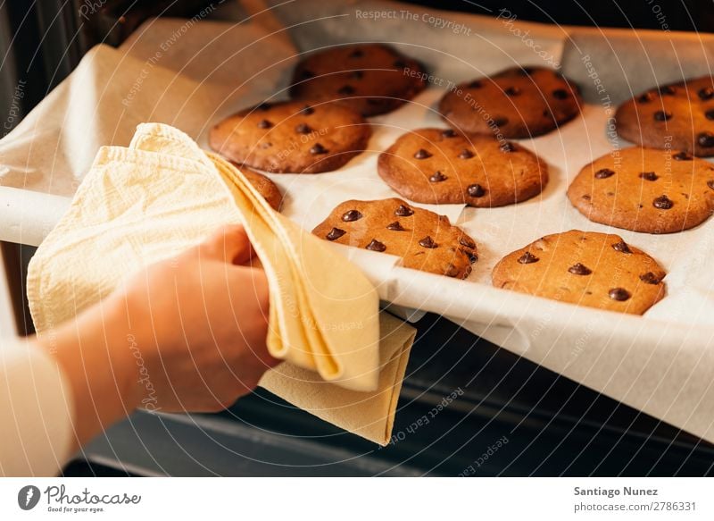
the chocolate chip cookie at (585, 273) distance to camera (centimeters)	61
pixel (58, 153) to the chocolate chip cookie at (585, 273) straight line (centimeters)	31
the golden brown cookie at (461, 168) depth (from camera) (centimeters)	71
far object pixel (58, 153) vs pixel (587, 416)	pixel (58, 153)
camera range to the folded cloth towel at (293, 263) (centimeters)	53
